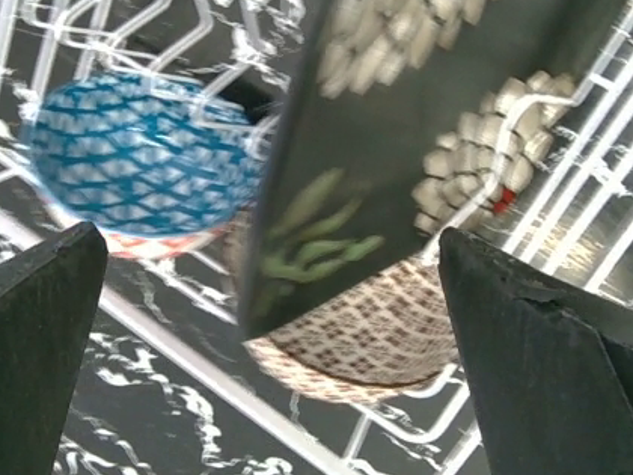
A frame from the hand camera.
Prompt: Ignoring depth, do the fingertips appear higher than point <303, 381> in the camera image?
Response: Yes

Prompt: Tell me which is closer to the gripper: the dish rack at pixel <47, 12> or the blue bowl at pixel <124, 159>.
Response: The blue bowl

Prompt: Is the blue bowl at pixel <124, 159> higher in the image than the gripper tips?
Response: Yes

